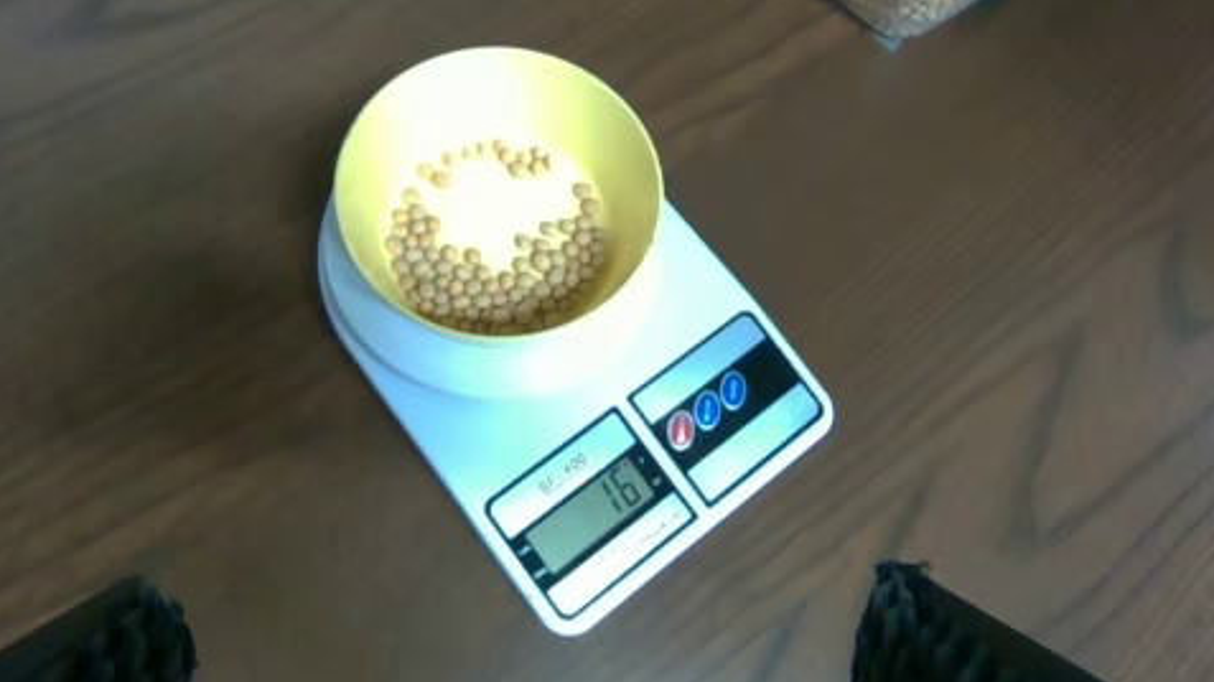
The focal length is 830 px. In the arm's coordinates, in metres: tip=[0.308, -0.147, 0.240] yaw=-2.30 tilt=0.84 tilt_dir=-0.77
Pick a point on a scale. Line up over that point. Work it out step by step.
Scale: at (599, 472)
Where the gripper would land: (491, 657)
Offset right in the image ≈ 0.041 m
Offset up in the image ≈ 0.070 m
Image right, in the arm's axes = (cos(yaw), sin(yaw)) = (cos(-2.30), sin(-2.30)) = (-0.666, -0.746)
Image up, in the arm's axes = (-sin(yaw), cos(yaw)) = (0.746, -0.666)
Move = offset right × image right + offset up × image up = 0.041 × (-0.666, -0.746) + 0.070 × (0.746, -0.666) = (0.025, -0.077) m
Goal = tip + move = (0.308, -0.147) + (0.025, -0.077) = (0.333, -0.224) m
Distance to move = √(0.025² + (-0.077)²) = 0.081 m
Lined up before moving (within 0.02 m)? 0.081 ≥ 0.02, so no
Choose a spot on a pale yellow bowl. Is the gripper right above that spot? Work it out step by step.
Pale yellow bowl: at (484, 92)
Where the gripper would land: (491, 657)
Offset right in the image ≈ -0.010 m
Offset up in the image ≈ 0.211 m
Image right, in the arm's axes = (cos(yaw), sin(yaw)) = (cos(-2.30), sin(-2.30)) = (-0.666, -0.746)
Image up, in the arm's axes = (-sin(yaw), cos(yaw)) = (0.746, -0.666)
Move = offset right × image right + offset up × image up = -0.010 × (-0.666, -0.746) + 0.211 × (0.746, -0.666) = (0.164, -0.133) m
Goal = tip + move = (0.308, -0.147) + (0.164, -0.133) = (0.472, -0.280) m
Distance to move = √(0.164² + (-0.133)²) = 0.211 m
Lined up (within 0.02 m)? 0.211 ≥ 0.02, so no
